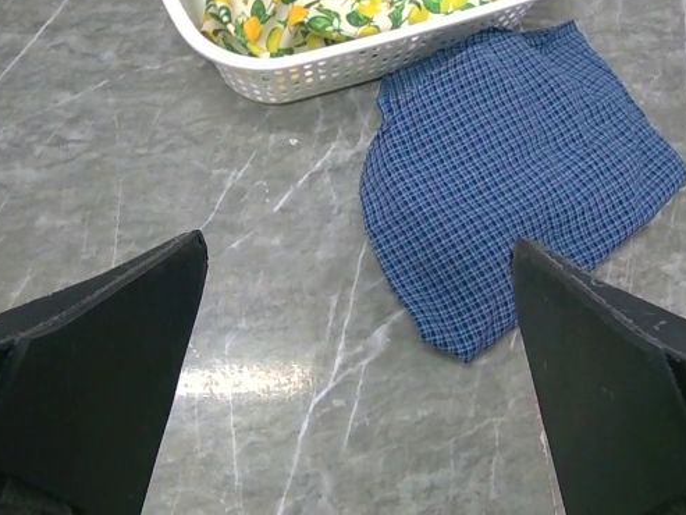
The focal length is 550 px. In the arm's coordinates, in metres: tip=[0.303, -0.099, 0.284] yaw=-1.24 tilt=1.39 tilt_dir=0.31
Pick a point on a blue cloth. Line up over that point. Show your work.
Blue cloth: pixel (512, 138)
Where the gripper would land: (323, 392)
Gap right in the image ≈ 0.136 m
Gap up in the image ≈ 0.188 m
Image right, in the arm's axes = (cos(yaw), sin(yaw)) = (cos(-1.24), sin(-1.24)) = (0.325, -0.946)
Image up, in the arm's axes = (-sin(yaw), cos(yaw)) = (0.946, 0.325)
Move = gap right × image right + gap up × image up = 0.136 × (0.325, -0.946) + 0.188 × (0.946, 0.325) = (0.222, -0.068) m
Target = tip + move = (0.303, -0.099) + (0.222, -0.068) = (0.525, -0.167) m
Distance to move = √(0.222² + (-0.068)²) = 0.232 m
Lined up to begin with (within 0.02 m)? 0.232 ≥ 0.02, so no
